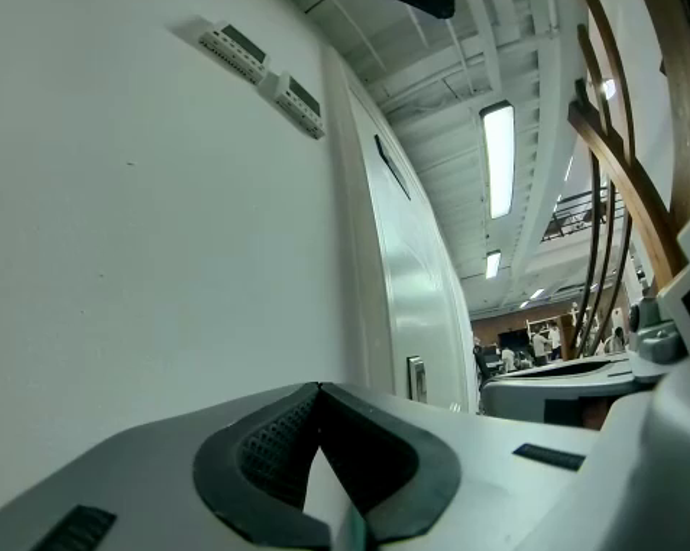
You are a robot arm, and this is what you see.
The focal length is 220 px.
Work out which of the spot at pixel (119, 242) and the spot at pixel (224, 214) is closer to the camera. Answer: The spot at pixel (119, 242).
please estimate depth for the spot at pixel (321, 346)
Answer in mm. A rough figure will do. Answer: About 186 mm.
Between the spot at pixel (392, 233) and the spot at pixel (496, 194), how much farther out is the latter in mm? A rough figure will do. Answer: About 1159 mm.
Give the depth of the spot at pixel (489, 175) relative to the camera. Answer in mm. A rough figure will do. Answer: About 1469 mm.
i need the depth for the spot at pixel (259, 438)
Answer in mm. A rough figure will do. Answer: About 62 mm.
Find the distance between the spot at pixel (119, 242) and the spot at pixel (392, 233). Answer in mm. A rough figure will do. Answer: About 485 mm.
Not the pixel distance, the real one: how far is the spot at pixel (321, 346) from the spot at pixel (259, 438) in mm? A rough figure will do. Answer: About 124 mm.
